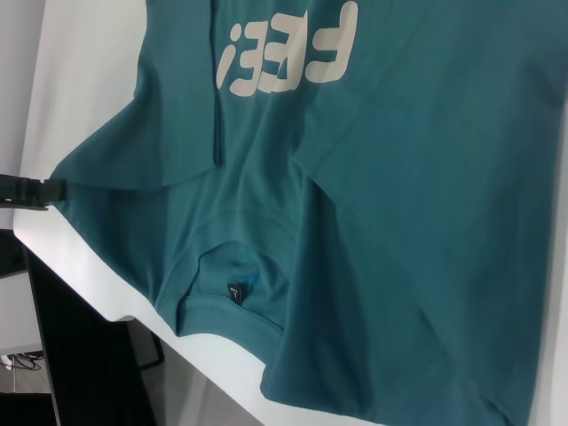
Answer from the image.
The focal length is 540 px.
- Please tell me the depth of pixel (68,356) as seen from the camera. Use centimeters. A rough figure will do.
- 76 cm.
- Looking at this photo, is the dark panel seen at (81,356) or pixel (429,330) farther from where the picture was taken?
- The dark panel seen at (81,356).
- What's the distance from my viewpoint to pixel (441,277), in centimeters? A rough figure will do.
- 27 cm.
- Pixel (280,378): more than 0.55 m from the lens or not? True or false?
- False.
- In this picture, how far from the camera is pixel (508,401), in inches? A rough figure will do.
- 10 in.
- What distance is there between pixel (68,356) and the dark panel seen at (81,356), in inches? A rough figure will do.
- 1 in.
